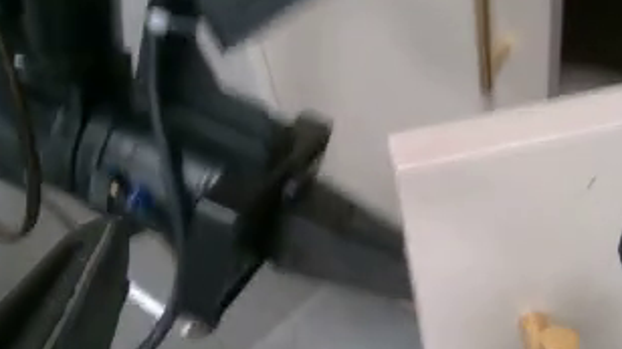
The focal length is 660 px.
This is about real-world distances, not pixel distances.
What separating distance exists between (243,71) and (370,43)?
0.840ft

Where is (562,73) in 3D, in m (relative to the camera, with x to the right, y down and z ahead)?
(0.199, -0.079, 0.525)

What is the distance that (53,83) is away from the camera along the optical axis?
10.72 inches

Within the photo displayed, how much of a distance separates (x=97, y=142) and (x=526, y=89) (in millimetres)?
385

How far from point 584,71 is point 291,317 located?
0.715 m

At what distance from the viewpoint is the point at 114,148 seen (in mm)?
278

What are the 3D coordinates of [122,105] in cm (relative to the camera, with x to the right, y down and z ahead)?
(-7.9, -2.8, 28.3)

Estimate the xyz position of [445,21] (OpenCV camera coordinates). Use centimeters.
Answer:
(11.5, -12.9, 57.1)

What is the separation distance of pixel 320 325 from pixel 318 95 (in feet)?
1.426

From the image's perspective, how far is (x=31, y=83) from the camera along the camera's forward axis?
10.86 inches

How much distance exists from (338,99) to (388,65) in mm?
125

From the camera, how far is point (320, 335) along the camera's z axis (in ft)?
3.469

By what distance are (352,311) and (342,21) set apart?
551mm

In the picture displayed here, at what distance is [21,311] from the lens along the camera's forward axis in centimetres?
8.9

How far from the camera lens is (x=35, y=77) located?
27.4 centimetres

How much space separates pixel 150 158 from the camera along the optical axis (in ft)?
0.895

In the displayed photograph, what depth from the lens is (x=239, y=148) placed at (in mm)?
267

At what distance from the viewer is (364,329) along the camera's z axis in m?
1.039
